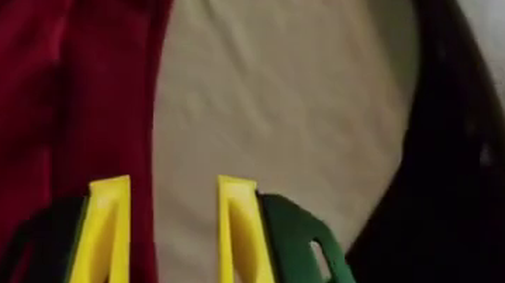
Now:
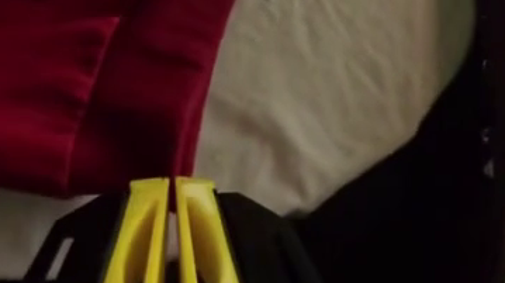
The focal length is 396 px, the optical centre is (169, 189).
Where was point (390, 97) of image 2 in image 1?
[364, 137]
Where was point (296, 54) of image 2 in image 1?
[261, 142]
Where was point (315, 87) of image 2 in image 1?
[292, 166]
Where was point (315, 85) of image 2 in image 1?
[291, 163]
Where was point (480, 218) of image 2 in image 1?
[494, 210]
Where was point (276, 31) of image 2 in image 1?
[234, 129]
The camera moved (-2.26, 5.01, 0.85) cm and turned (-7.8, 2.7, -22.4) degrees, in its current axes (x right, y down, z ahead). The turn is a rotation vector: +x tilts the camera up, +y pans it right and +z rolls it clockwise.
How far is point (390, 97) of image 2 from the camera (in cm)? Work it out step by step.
In image 1: (364, 137)
Lens distortion: too large to triangulate
Depth by eye: about 26.9 cm
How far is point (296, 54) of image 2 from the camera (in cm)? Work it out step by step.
In image 1: (261, 142)
Lens distortion: too large to triangulate
Depth by eye: about 26.0 cm
